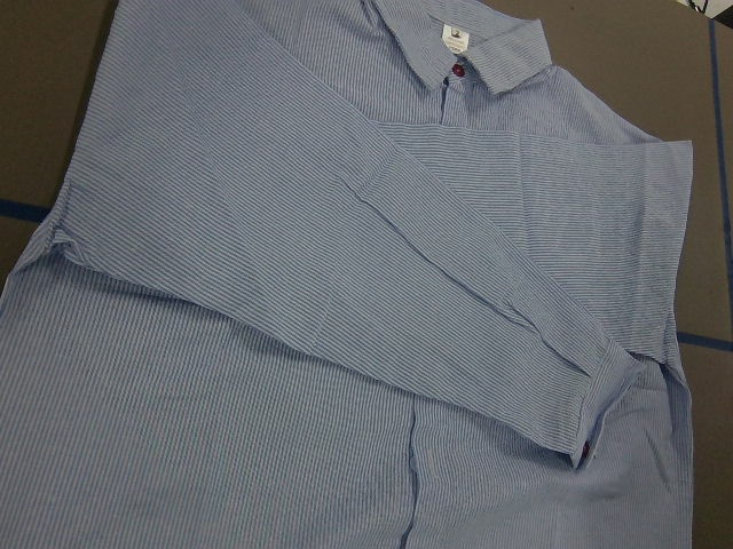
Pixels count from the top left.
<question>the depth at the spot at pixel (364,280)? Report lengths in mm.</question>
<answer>387</answer>
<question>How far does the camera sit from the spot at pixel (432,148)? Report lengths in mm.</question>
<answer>434</answer>
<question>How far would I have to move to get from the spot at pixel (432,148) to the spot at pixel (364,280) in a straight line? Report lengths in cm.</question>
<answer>13.0</answer>
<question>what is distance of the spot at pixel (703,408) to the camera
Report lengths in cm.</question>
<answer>50.4</answer>
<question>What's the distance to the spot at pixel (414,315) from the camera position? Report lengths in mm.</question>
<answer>397</answer>
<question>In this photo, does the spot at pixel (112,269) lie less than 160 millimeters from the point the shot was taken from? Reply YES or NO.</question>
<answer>NO</answer>
